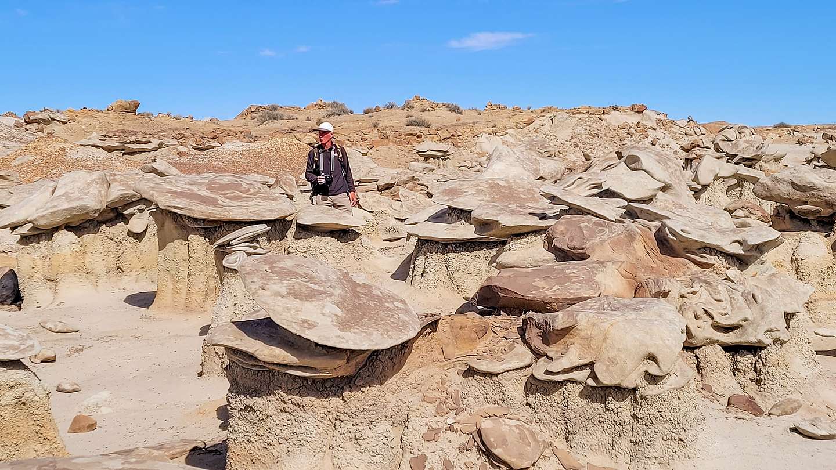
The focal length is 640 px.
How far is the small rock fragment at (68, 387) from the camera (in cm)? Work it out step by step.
Opposite edges: (55, 388), (80, 388)
True size ≈ 21.2 cm
Apparent size = 80 - 55 = 25 px
Depth = focal length * true size / apparent size = 640 * 21.2 / 25 = 542.7 cm
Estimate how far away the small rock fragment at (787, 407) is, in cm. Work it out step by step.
Opposite edges: (768, 411), (802, 404)
True size ≈ 22.3 cm
Apparent size = sqrt((802 - 768)^2 + (411 - 404)^2) = 35 px
Depth = focal length * true size / apparent size = 640 * 22.3 / 35 = 407.8 cm
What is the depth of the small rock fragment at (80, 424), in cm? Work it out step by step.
Opposite edges: (69, 424), (97, 424)
True size ≈ 19.7 cm
Apparent size = 97 - 69 = 28 px
Depth = focal length * true size / apparent size = 640 * 19.7 / 28 = 450.3 cm
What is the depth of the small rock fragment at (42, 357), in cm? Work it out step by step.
Opposite edges: (29, 358), (56, 355)
True size ≈ 26.0 cm
Apparent size = sqrt((56 - 29)^2 + (358 - 355)^2) = 27 px
Depth = focal length * true size / apparent size = 640 * 26.0 / 27 = 616.3 cm
